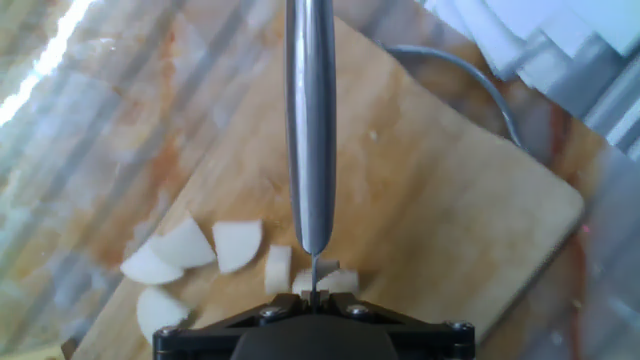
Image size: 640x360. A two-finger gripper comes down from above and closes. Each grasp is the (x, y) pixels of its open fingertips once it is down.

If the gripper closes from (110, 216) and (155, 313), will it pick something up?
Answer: No

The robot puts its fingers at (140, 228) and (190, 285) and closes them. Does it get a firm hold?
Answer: Yes

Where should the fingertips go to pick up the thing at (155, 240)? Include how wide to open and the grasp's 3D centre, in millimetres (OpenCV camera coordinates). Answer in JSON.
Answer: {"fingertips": [[164, 208], [207, 282]], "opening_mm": 62, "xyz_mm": [-98, 51, 326]}

